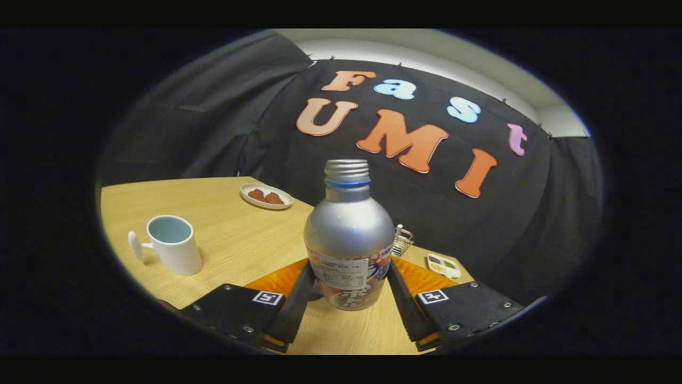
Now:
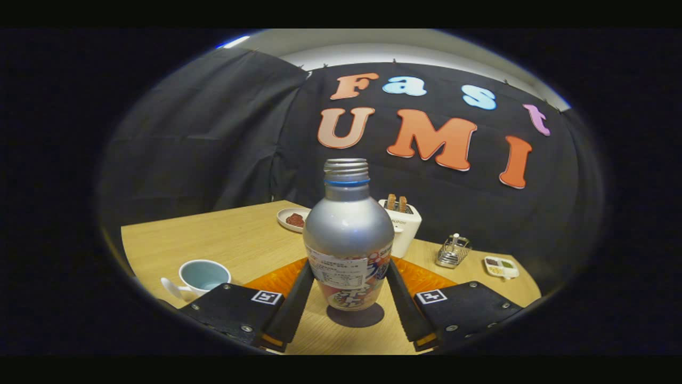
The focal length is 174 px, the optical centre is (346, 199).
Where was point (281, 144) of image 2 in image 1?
[259, 123]
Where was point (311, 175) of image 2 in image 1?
[281, 157]
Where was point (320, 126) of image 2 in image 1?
[302, 112]
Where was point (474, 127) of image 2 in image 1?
[445, 135]
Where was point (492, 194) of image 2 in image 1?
[445, 199]
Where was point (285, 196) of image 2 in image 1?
[250, 173]
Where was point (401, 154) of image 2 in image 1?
[368, 149]
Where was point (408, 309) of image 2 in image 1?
on the gripper
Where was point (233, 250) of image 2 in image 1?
[197, 215]
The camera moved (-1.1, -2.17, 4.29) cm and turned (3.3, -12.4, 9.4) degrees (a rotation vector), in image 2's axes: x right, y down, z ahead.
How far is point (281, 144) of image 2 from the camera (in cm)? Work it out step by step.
Match in image 1: (259, 123)
Lens distortion: too large to triangulate
Depth by eye ≈ 94.8 cm
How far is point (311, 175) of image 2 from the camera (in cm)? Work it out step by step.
Match in image 1: (281, 157)
Lens distortion: too large to triangulate
Depth by eye ≈ 98.6 cm
